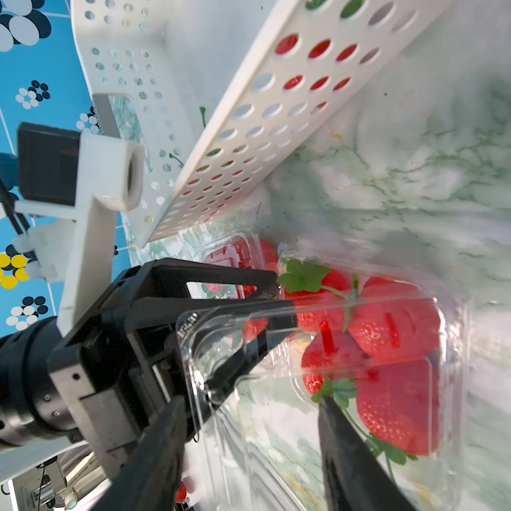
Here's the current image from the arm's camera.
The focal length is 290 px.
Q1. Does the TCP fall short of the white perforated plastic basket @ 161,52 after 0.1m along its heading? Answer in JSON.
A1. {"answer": true}

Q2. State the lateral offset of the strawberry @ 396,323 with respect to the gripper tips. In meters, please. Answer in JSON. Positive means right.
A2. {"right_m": 0.069}

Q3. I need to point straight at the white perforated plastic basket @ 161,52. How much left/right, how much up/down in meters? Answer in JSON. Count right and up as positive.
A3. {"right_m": -0.081, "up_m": 0.127}

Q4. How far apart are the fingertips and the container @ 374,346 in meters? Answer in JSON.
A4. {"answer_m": 0.070}

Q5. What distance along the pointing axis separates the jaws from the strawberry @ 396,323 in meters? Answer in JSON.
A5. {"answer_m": 0.038}

